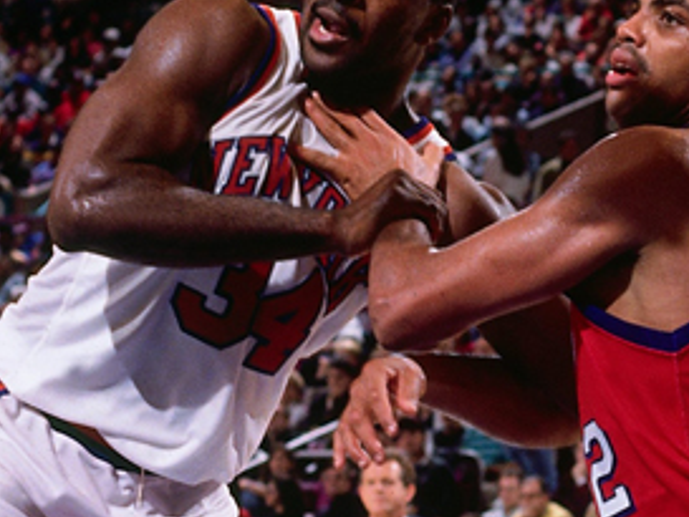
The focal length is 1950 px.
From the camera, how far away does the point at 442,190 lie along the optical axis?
3729 mm

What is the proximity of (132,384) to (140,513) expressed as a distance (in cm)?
25

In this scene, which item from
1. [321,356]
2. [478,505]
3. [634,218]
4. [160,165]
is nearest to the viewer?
[634,218]

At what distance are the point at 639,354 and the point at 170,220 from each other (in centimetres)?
88

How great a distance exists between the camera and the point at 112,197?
345 centimetres

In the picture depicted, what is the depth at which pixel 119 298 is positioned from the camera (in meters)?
3.70

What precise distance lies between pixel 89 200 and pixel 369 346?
33.4 feet

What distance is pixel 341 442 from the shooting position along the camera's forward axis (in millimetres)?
3592

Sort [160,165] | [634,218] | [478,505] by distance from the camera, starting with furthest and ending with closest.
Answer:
[478,505] → [160,165] → [634,218]

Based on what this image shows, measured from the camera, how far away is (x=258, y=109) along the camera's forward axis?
146 inches

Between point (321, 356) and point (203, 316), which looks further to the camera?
point (321, 356)

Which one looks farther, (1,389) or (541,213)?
(1,389)

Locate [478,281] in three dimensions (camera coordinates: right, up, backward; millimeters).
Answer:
(211, -36, -3062)

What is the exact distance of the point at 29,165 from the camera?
20090mm

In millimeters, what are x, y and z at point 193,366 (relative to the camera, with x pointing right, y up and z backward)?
(-286, -205, -3718)

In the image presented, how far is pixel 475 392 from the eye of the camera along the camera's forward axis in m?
3.74

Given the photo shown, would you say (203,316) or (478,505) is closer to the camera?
(203,316)

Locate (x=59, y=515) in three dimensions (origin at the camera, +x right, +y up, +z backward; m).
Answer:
(-0.53, -0.48, -3.70)

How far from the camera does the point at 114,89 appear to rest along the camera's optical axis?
357 cm

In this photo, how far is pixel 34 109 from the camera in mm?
21663

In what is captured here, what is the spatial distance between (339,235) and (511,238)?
45 cm

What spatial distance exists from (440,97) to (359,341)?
6.00 m

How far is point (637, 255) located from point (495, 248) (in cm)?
23
